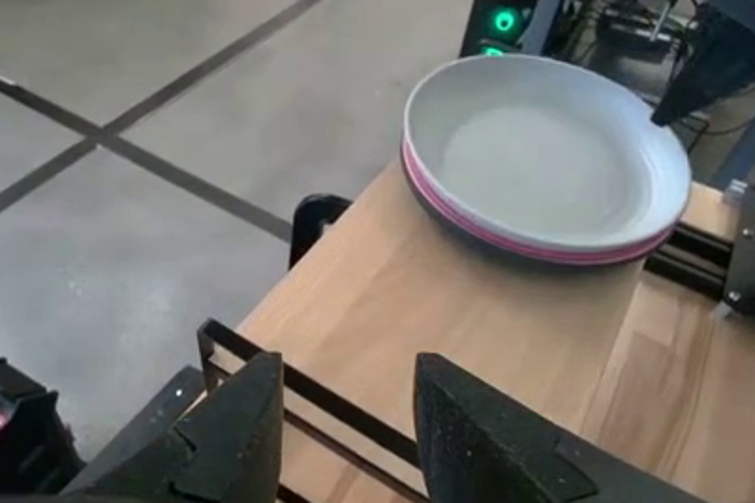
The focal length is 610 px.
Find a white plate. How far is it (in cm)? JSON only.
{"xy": [536, 145], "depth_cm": 45.9}
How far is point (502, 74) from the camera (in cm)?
48.1
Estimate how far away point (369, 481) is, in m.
0.458
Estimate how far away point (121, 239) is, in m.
1.781
